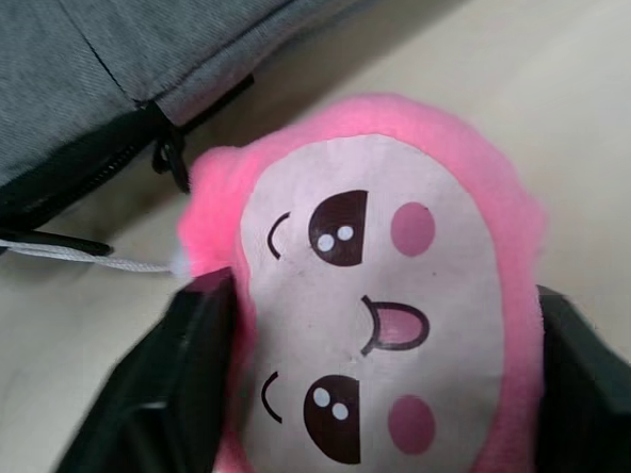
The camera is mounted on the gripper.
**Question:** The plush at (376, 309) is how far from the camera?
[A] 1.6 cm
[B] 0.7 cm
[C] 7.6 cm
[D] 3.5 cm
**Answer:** C

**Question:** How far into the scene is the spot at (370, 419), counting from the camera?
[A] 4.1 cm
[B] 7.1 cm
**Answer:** B

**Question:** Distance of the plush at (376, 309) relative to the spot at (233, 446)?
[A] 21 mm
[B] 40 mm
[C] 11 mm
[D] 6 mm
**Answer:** B

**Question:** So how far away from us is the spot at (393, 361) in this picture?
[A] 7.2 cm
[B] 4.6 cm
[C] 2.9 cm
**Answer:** A

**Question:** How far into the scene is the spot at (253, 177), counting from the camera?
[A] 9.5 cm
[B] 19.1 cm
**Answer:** A

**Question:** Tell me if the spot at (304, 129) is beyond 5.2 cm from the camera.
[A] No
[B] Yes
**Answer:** B

